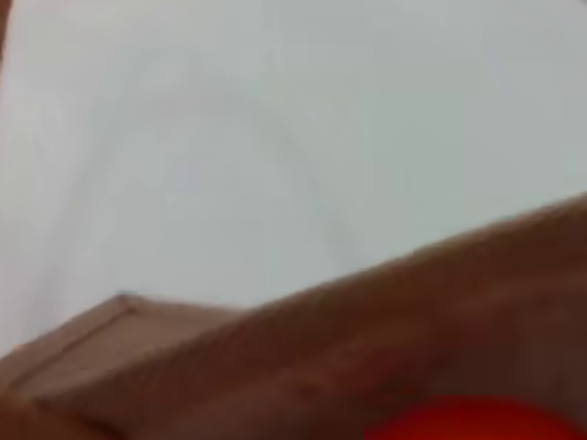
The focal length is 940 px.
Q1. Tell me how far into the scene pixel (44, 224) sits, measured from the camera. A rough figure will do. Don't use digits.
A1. Forty-eight centimetres

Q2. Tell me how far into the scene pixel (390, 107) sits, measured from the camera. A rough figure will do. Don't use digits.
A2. Fifty-three centimetres

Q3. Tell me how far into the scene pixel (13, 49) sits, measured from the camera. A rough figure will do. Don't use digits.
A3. Fifty-nine centimetres

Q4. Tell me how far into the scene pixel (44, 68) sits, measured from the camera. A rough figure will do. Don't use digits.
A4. Fifty-seven centimetres

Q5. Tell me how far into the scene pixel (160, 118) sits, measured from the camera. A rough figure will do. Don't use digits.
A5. Fifty-three centimetres

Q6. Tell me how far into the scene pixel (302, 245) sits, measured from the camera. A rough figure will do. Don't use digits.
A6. Forty-six centimetres

